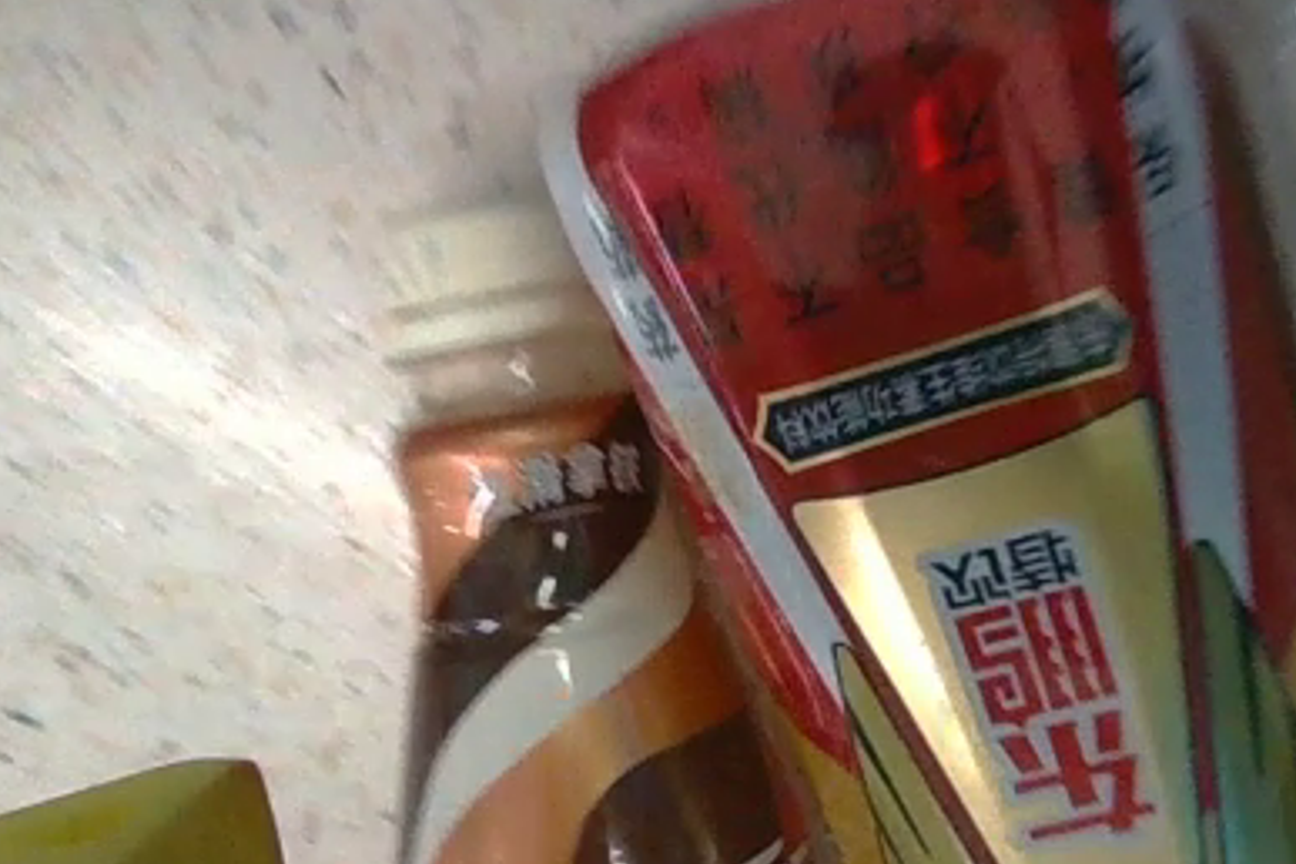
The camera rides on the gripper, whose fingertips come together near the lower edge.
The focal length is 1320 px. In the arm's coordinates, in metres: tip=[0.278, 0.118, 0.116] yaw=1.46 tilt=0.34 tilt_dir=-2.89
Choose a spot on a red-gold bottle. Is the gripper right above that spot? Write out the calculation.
Red-gold bottle: pixel (1002, 560)
Spot straight below the gripper: (855, 631)
Gap right in the picture ≈ 0.015 m
Gap up in the picture ≈ 0.008 m
Picture right, in the arm's axes = (cos(yaw), sin(yaw)) = (cos(1.46), sin(1.46)) = (0.111, 0.994)
Picture up, in the arm's axes = (-sin(yaw), cos(yaw)) = (-0.994, 0.111)
Move = gap right * picture right + gap up * picture up = 0.015 * (0.111, 0.994) + 0.008 * (-0.994, 0.111) = (-0.006, 0.016) m
Target = tip + move = (0.278, 0.118) + (-0.006, 0.016) = (0.272, 0.134) m
Length of the move = sqrt((-0.006)^2 + 0.016^2) = 0.017 m
Lined up (within 0.02 m)? 0.017 < 0.02, so yes
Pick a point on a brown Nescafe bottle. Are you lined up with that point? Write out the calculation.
Brown Nescafe bottle: pixel (591, 862)
Spot straight below the gripper: (855, 631)
Gap right in the picture ≈ -0.032 m
Gap up in the picture ≈ -0.035 m
Picture right, in the arm's axes = (cos(yaw), sin(yaw)) = (cos(1.46), sin(1.46)) = (0.111, 0.994)
Picture up, in the arm's axes = (-sin(yaw), cos(yaw)) = (-0.994, 0.111)
Move = gap right * picture right + gap up * picture up = -0.032 * (0.111, 0.994) + (-0.035) * (-0.994, 0.111) = (0.031, -0.036) m
Target = tip + move = (0.278, 0.118) + (0.031, -0.036) = (0.309, 0.082) m
Length of the move = sqrt(0.031^2 + (-0.036)^2) = 0.048 m
Lined up (within 0.02 m)? 0.048 >= 0.02, so no
